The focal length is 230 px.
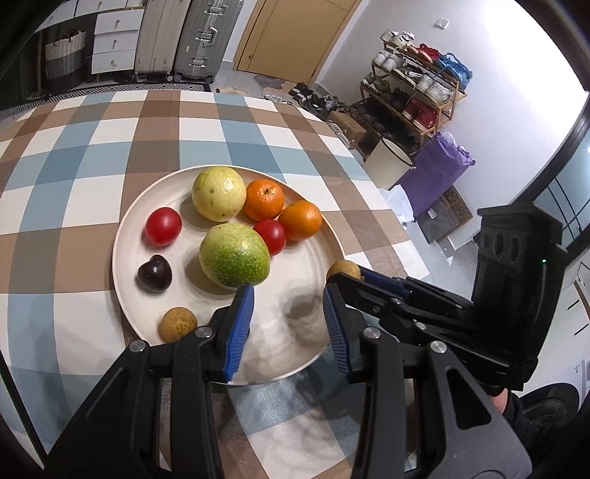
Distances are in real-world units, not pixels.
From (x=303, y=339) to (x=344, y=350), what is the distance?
0.449 feet

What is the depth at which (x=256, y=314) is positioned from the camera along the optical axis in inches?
8.12

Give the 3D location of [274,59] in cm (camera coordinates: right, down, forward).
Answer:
(-16.4, -201.6, 210.1)

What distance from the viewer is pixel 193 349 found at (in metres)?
0.064

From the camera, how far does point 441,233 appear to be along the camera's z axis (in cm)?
147.0

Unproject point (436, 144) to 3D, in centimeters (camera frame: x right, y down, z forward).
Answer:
(100.3, -58.8, 122.5)

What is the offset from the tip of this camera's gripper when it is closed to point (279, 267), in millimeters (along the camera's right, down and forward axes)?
(-10, 5, 116)

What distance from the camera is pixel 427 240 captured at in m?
1.547

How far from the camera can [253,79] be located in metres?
2.049

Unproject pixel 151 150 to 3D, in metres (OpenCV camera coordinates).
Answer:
(-0.200, -0.116, 0.271)

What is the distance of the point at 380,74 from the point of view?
62.19 inches

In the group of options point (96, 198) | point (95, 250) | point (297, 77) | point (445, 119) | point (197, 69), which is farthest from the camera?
point (297, 77)

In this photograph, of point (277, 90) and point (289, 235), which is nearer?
point (289, 235)

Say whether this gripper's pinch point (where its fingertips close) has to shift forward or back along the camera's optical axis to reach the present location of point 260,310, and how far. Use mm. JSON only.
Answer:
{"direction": "forward", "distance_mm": 79}

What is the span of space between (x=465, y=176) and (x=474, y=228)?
0.415m

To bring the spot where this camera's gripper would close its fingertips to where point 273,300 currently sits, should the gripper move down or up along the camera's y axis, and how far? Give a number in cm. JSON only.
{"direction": "down", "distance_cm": 3.5}

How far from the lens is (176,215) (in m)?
0.198

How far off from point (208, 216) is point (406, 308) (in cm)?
19.7

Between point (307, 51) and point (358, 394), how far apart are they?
3.022 metres

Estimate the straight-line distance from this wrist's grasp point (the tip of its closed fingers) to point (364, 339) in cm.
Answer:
6.4

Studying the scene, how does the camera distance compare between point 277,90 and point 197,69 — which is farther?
point 277,90

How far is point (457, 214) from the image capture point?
4.539 feet

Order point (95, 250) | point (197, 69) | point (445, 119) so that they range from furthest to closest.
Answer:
point (197, 69)
point (445, 119)
point (95, 250)

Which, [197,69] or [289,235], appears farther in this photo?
[197,69]

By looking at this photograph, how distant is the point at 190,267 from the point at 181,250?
0.80 inches

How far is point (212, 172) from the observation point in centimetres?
21.4

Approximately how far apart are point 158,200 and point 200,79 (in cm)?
200.1
